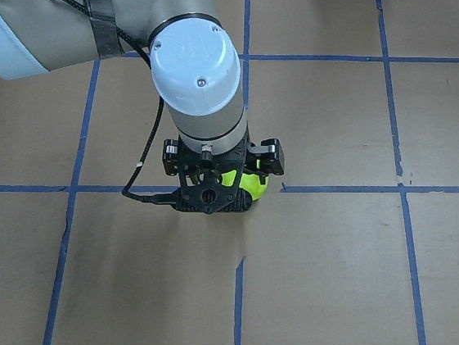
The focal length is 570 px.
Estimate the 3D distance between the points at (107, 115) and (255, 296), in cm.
36.7
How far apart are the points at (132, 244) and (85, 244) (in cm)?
6.5
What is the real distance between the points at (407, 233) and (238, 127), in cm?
36.9
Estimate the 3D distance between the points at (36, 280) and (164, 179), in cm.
21.6
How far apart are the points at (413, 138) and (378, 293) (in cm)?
25.2
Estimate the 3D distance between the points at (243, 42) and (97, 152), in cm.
30.3
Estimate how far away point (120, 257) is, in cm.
79.8
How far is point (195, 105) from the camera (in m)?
0.507
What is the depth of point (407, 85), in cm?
95.6
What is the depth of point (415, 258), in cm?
81.3
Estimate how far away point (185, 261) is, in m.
0.795
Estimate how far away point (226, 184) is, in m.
0.621
